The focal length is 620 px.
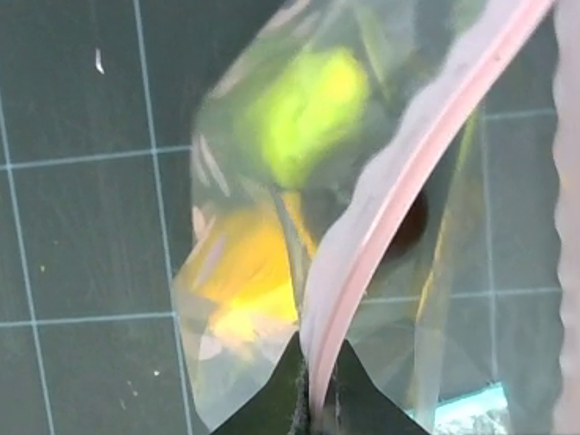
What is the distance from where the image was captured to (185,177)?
40.9 cm

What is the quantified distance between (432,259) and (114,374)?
23.1cm

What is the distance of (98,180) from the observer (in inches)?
16.57

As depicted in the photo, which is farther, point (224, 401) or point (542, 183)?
point (224, 401)

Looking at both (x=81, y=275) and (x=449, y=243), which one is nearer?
(x=449, y=243)

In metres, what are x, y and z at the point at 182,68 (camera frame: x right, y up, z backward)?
(-0.067, 0.092, -0.404)

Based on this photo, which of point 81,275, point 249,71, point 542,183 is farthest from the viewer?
point 81,275

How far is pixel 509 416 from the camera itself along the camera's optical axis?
38.4cm

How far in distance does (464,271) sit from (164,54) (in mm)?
232

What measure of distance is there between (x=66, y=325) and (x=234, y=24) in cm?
23.0

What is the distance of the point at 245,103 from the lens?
15.45 inches

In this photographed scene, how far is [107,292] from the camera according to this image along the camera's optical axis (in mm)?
426

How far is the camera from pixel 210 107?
15.81 inches

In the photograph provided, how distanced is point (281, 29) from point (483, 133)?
0.14 m

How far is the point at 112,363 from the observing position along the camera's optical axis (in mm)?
429

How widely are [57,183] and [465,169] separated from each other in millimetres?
266

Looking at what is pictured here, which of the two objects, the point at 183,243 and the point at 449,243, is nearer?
the point at 449,243

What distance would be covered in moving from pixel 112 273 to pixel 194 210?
2.87 inches

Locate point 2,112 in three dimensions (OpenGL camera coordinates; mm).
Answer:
(-190, 68, -431)

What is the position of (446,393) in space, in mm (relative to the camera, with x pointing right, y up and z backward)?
(102, -115, -390)

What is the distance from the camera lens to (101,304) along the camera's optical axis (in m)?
0.43

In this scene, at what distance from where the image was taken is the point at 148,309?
0.42 m

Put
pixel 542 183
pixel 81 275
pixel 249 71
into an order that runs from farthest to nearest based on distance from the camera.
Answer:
pixel 81 275
pixel 249 71
pixel 542 183
